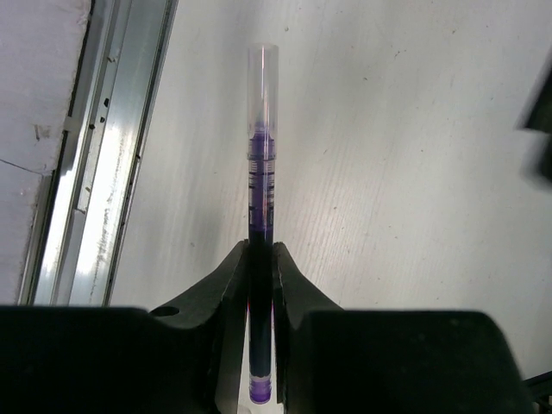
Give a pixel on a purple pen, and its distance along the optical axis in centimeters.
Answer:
(261, 155), 12.0 centimeters

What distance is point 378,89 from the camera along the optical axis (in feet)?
0.806

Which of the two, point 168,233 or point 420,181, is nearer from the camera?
point 168,233

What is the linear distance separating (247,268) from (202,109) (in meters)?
0.125

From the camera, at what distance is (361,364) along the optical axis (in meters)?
0.031

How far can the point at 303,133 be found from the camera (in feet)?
0.759

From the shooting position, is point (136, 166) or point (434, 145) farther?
point (434, 145)

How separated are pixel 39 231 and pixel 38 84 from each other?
0.081 metres

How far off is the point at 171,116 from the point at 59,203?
0.268ft

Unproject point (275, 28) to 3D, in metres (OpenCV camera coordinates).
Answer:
(0.000, -0.120, 0.220)

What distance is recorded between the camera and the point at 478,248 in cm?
28.8

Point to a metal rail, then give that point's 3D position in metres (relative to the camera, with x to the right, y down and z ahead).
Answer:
(103, 155), at (-0.102, -0.033, 0.198)

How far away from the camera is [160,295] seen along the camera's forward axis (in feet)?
0.699

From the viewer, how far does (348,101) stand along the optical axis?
0.785ft

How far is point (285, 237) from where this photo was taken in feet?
0.769

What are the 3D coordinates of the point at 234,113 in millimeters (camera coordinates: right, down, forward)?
(-27, -63, 217)

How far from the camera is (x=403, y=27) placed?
0.247 m

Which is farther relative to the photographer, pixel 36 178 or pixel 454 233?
pixel 454 233

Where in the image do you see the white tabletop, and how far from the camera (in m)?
[414, 173], 0.262 m

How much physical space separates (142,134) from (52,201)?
64 mm
